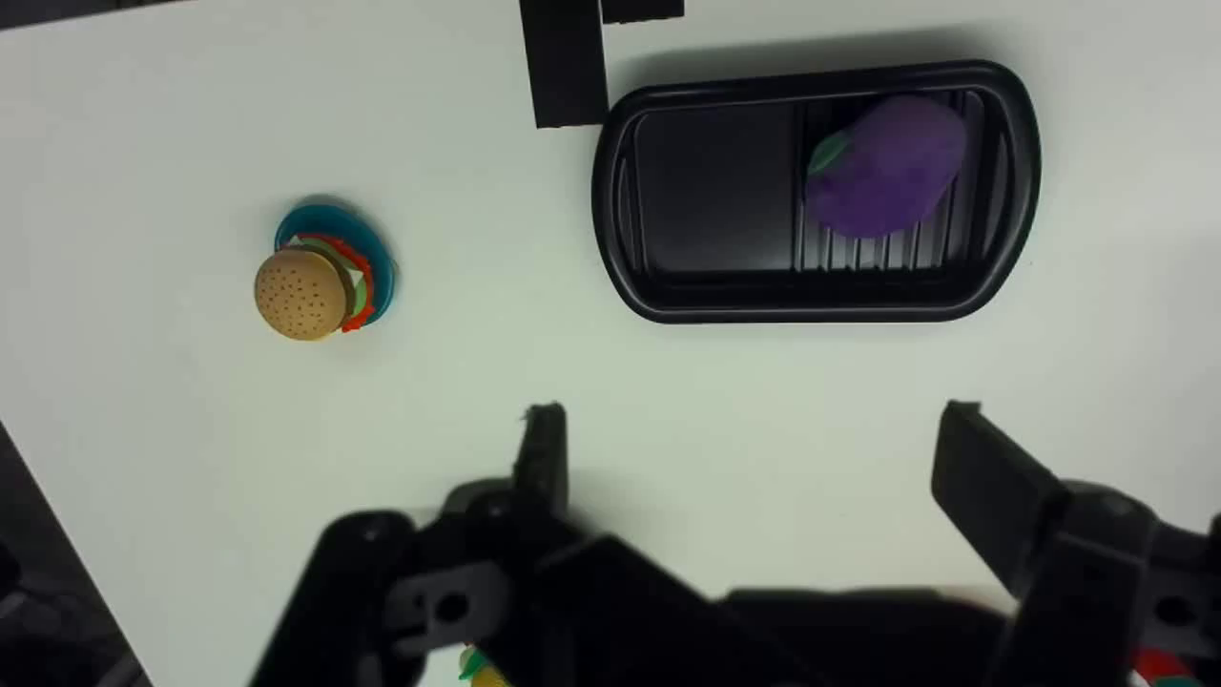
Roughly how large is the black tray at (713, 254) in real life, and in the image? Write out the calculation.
Real span ≈ 25.9 cm
Edge pixels: (594, 219), (1038, 184)
Span in the image = √((1038 − 594)² + (219 − 184)²) = 445 px
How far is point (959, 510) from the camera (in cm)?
14.9
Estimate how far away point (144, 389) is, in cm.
64.6
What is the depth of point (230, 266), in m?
0.567
